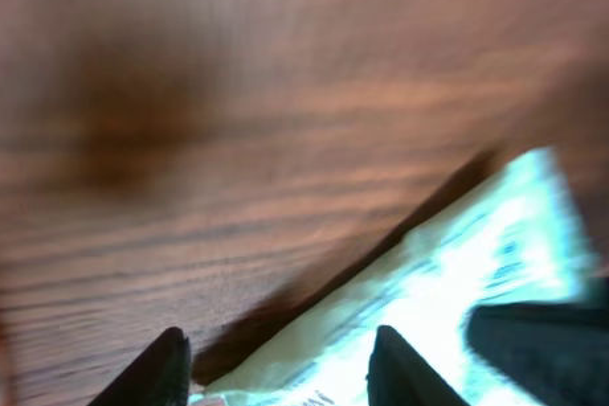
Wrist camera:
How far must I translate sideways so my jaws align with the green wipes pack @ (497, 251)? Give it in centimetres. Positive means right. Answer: 7.1
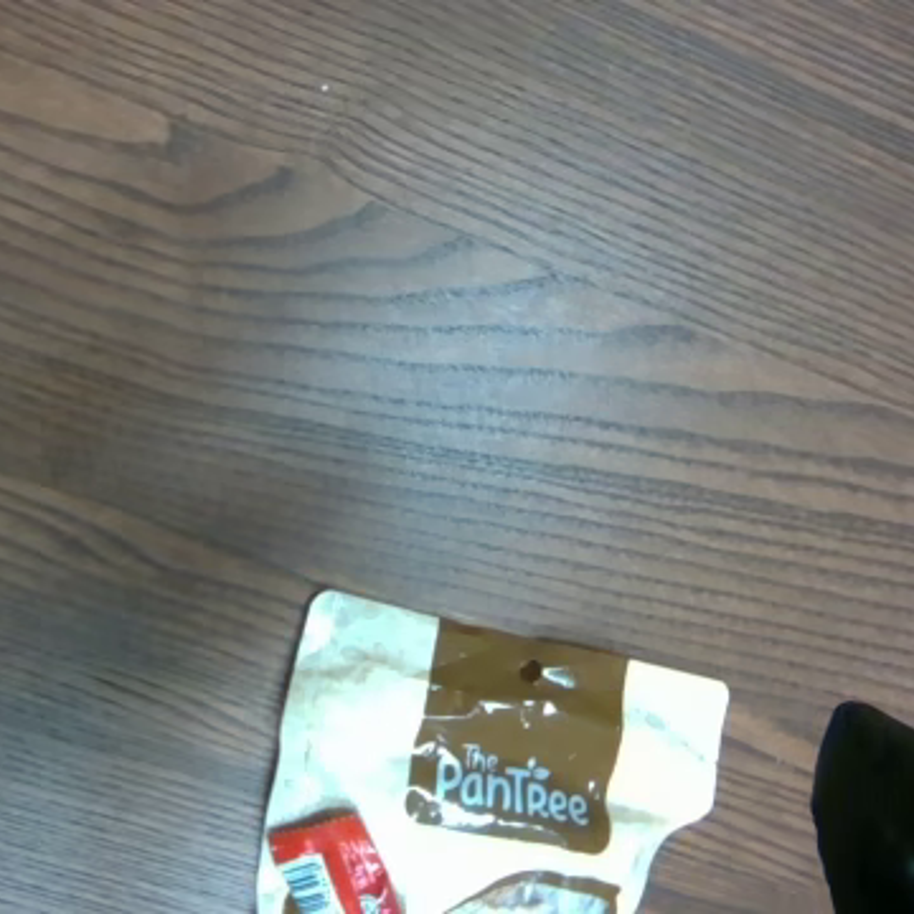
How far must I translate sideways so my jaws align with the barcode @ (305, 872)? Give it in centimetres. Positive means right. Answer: -2.0
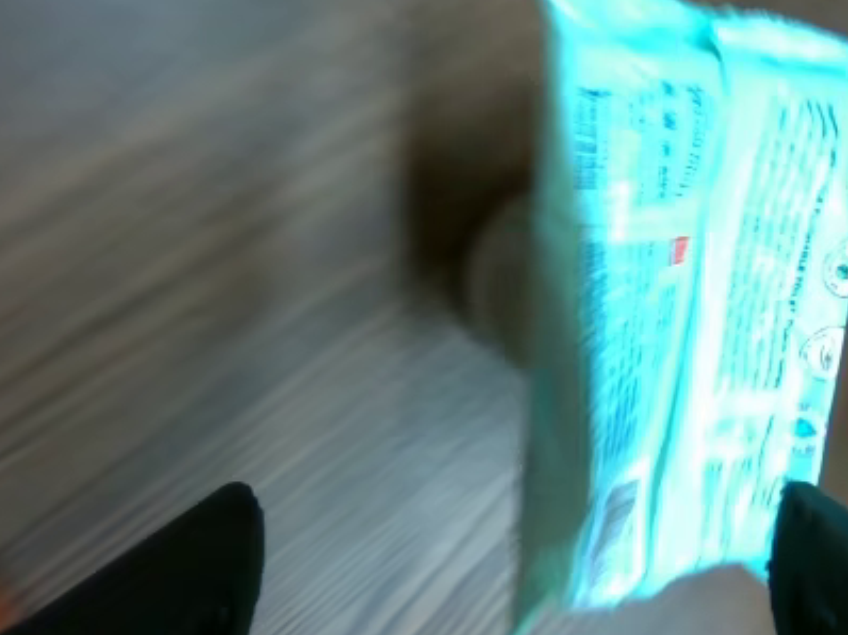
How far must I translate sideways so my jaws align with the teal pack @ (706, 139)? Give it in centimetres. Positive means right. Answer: 3.6
